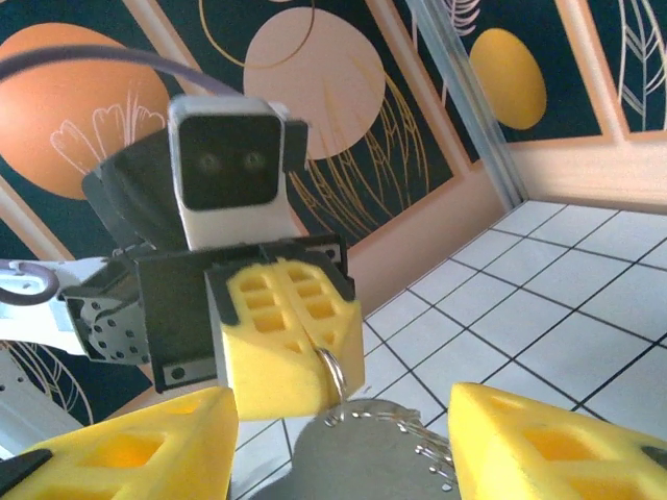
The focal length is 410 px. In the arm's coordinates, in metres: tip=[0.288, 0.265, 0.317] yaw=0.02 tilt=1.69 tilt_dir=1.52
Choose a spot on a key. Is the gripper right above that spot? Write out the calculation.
Key: at (369, 450)
Going straight down, the gripper lands: below the image
Offset right in the image ≈ -0.007 m
Offset up in the image ≈ 0.014 m
Image right, in the arm's axes = (cos(yaw), sin(yaw)) = (cos(0.02), sin(0.02)) = (1.000, 0.020)
Image up, in the arm's axes = (-sin(yaw), cos(yaw)) = (-0.020, 1.000)
Move = offset right × image right + offset up × image up = -0.007 × (1.000, 0.020) + 0.014 × (-0.020, 1.000) = (-0.007, 0.014) m
New position = tip + move = (0.288, 0.265) + (-0.007, 0.014) = (0.281, 0.279) m
Length of the move = √((-0.007)² + 0.014²) = 0.016 m
Lined up (within 0.02 m)? 0.016 < 0.02, so yes
